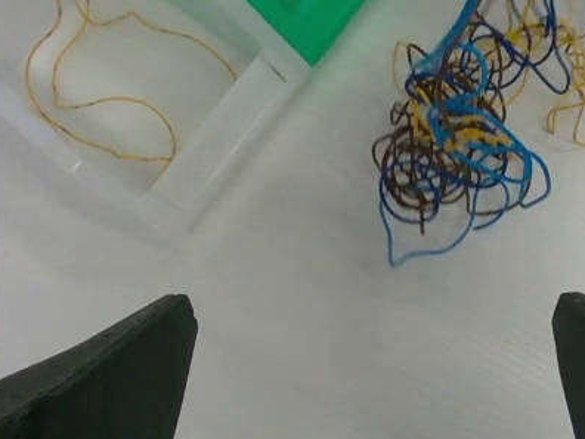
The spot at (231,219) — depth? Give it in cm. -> 38.0
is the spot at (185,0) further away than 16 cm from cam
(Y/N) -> Y
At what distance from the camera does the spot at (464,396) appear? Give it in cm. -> 32.9
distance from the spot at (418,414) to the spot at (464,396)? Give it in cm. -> 2.6
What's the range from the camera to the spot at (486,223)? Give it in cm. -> 34.3
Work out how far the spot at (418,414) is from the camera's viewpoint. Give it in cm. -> 33.4
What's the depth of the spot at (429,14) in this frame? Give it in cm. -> 37.5
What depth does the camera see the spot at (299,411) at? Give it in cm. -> 34.9
